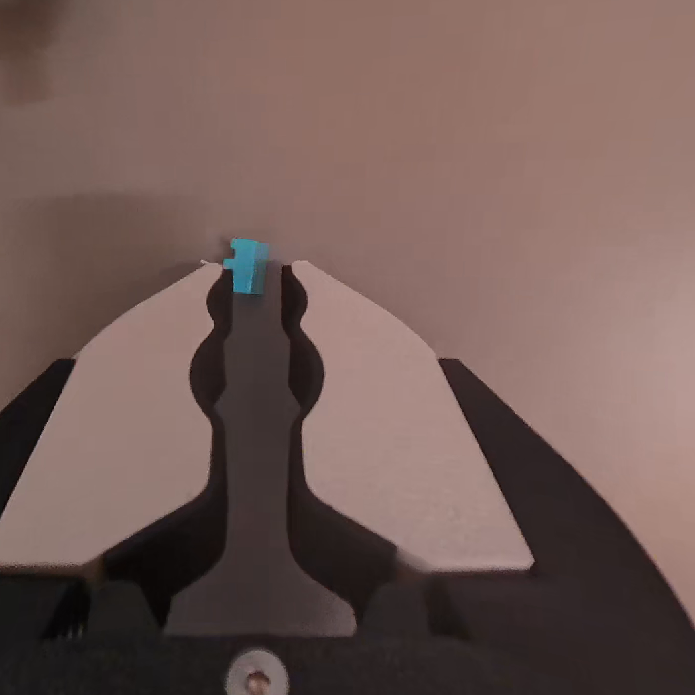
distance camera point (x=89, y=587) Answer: The depth of point (x=89, y=587) is 60 mm.
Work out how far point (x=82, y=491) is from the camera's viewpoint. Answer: The distance from the camera to point (x=82, y=491) is 68 mm.
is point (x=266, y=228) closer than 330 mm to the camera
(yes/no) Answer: yes
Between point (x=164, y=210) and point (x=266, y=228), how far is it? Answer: The direct distance between point (x=266, y=228) and point (x=164, y=210) works out to 34 mm.
